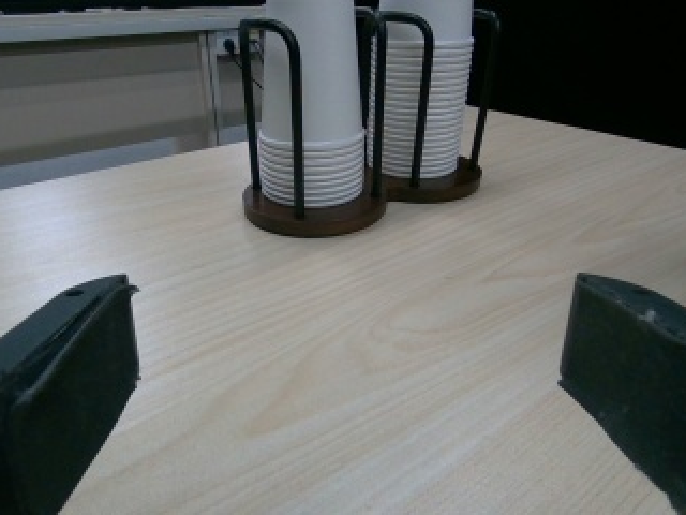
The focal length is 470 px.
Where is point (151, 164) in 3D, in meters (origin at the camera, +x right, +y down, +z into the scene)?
(-0.184, -0.089, 0.434)

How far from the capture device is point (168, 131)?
160.2cm

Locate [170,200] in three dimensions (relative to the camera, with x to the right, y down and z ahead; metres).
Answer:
(-0.137, -0.045, 0.359)

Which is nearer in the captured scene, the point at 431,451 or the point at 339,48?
the point at 431,451

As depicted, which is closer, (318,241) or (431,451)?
(431,451)

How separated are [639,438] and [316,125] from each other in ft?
0.83

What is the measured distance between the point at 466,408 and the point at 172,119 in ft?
5.38

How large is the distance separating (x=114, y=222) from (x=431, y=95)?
0.25 metres

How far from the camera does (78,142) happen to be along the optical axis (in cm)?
144.4

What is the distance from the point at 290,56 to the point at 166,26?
1.39 m

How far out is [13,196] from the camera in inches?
14.31

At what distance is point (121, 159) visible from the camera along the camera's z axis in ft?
5.06

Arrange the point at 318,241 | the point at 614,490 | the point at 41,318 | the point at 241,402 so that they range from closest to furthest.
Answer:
the point at 41,318
the point at 614,490
the point at 241,402
the point at 318,241

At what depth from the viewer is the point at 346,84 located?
0.29 metres

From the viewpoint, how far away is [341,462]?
0.16m

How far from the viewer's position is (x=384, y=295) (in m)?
0.25

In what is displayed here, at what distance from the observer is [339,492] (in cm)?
15.2

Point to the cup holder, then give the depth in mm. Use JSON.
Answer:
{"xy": [316, 213], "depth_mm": 312}
